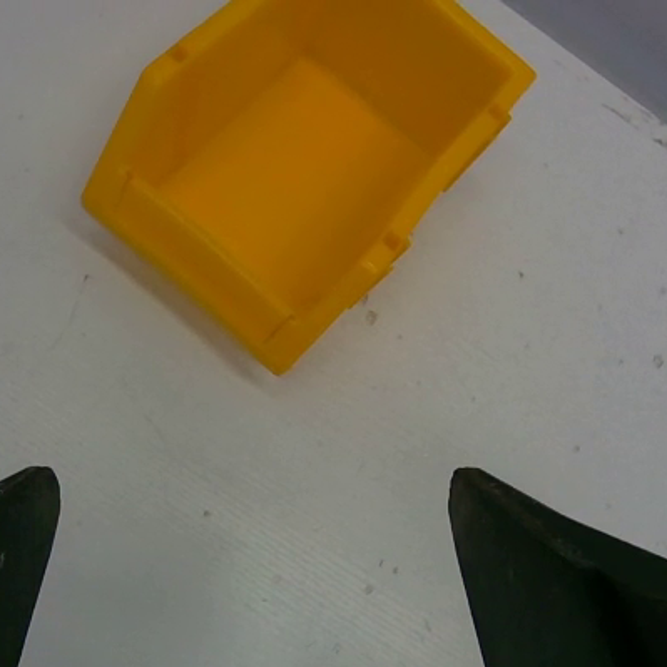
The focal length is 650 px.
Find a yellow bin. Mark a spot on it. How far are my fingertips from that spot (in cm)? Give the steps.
Where the fingertips would meet: at (246, 514), depth ≈ 14.8 cm
Yellow bin: at (274, 162), depth ≈ 34.4 cm
Forward = object depth - fingertip depth = 34.4 - 14.8 = 19.6 cm
Right of the fingertips ≈ 0.4 cm
Down from the fingertips ≈ -15.3 cm
Total distance = √(forward² + right² + down²) = √(19.6² + 0.4² + (-15.3)²) = 24.9 cm
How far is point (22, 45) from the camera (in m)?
0.325
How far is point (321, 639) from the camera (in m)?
0.296
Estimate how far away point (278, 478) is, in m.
0.308
